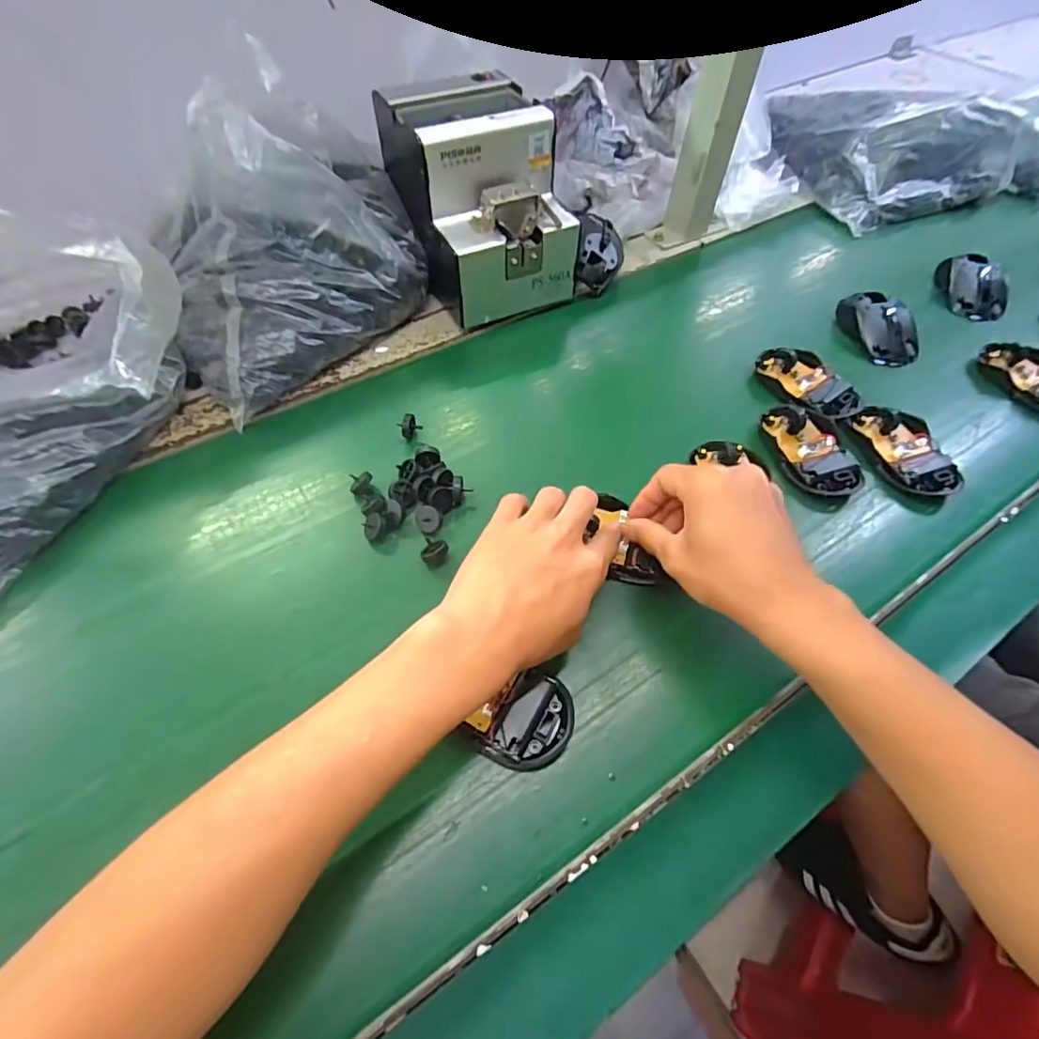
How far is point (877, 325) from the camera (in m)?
0.505
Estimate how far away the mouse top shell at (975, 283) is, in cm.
55.6
